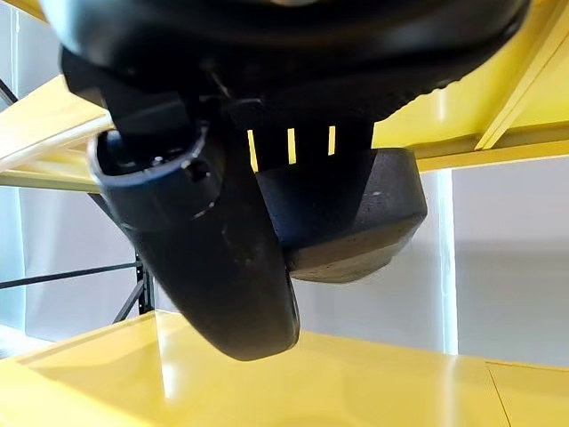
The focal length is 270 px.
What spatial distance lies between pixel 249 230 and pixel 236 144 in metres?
0.019

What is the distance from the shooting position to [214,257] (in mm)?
61

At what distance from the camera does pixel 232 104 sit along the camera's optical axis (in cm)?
5.4

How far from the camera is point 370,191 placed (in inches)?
3.29

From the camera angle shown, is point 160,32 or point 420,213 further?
point 420,213

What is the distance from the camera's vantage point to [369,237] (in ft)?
0.269

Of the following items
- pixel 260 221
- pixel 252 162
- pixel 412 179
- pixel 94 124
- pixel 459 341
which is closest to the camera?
pixel 260 221

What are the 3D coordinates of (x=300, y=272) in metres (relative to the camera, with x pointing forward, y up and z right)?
(0.087, -0.016, 0.005)

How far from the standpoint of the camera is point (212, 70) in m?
0.048

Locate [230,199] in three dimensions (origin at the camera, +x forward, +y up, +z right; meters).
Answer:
(0.056, 0.005, -0.011)

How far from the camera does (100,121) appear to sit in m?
0.185

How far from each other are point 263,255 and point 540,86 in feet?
0.579

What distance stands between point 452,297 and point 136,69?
2.492ft

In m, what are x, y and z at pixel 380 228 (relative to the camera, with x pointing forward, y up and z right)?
(0.082, -0.002, 0.029)

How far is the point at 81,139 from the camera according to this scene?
0.213 m

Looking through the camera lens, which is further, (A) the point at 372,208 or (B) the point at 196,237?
(A) the point at 372,208

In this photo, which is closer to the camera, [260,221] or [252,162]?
[260,221]

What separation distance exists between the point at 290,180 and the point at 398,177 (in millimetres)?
35

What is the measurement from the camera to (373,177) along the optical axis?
8.5 cm

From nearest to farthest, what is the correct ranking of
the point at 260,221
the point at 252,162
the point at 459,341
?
the point at 260,221
the point at 252,162
the point at 459,341

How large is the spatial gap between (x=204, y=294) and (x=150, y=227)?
2.2 cm

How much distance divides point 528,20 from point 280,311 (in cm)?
14.2

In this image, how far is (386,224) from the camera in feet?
0.268
